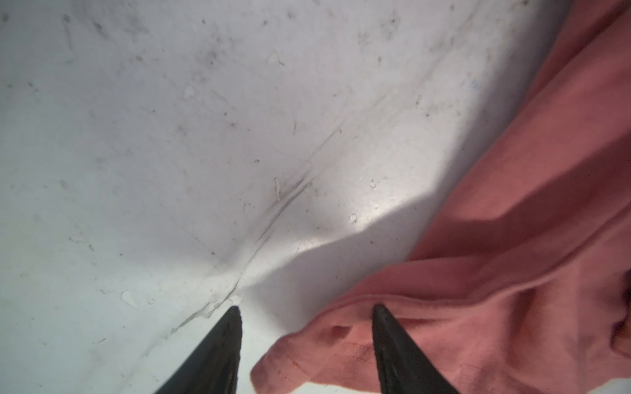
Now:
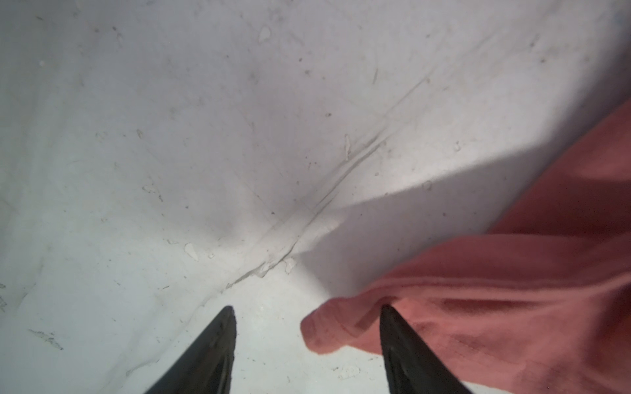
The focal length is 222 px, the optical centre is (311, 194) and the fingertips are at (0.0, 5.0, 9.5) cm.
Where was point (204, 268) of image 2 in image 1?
[145, 314]
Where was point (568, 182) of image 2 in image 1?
[459, 212]
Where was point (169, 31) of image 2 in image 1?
[91, 87]
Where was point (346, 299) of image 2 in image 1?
[296, 333]
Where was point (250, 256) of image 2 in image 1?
[194, 297]
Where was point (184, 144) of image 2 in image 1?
[114, 192]
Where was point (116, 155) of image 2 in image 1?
[37, 207]
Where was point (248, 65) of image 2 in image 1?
[175, 119]
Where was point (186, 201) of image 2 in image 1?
[120, 248]
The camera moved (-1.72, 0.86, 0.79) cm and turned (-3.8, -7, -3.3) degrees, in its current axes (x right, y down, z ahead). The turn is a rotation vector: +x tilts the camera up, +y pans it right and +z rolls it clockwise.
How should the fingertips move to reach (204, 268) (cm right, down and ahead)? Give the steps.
In image 1: (145, 314)
Lens distortion: small
Corrected for the turn = (145, 314) rotated by (3.8, 7, 3.3) degrees = (183, 279)
Disparity in x = 183 - 204 = -21 px
Pixels from centre = 183 - 311 = -128 px
Depth = (focal length · move right - pixels from centre · move ahead) / disparity = (222 · (-1.72) - (-128) · 0.79) / (-21) = (-381.84 - (-101.12)) / (-21) = -280.72 / (-21) = 13.4 cm
Right of the camera ≈ -6.5 cm
Down from the camera ≈ 4.2 cm
From the fingertips = (right, down, depth) - fingertips = (-6.5, 4.2, 13.4) - (0.0, 5.0, 9.5) = (-6.5, -0.8, 3.9) cm
Would closing now pinch that exact spot? no
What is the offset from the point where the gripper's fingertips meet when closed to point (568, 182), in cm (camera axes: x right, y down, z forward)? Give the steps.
In image 1: (459, 212)
Lens distortion: small
Corrected for the turn = (459, 212) rotated by (3.8, 7, 3.3) degrees = (500, 208)
Disparity in x = 500 - 568 = -68 px
Pixels from centre = 500 - 311 = 189 px
Depth = (focal length · move right - pixels from centre · move ahead) / disparity = (222 · (-1.72) - 189 · 0.79) / (-68) = (-381.84 - 149.31) / (-68) = -531.15 / (-68) = 7.8 cm
Right of the camera = (x - centre x) · depth / focal length = (568 - 311) · 7.8 / 222 = 9.0 cm
Down from the camera = (y - centre y) · depth / focal length = (182 - 194) · 7.8 / 222 = -0.4 cm
From the fingertips = (right, down, depth) - fingertips = (9.0, -0.4, 7.8) - (0.0, 5.0, 9.5) = (9.0, -5.4, -1.7) cm
Would closing now pinch that exact spot? no
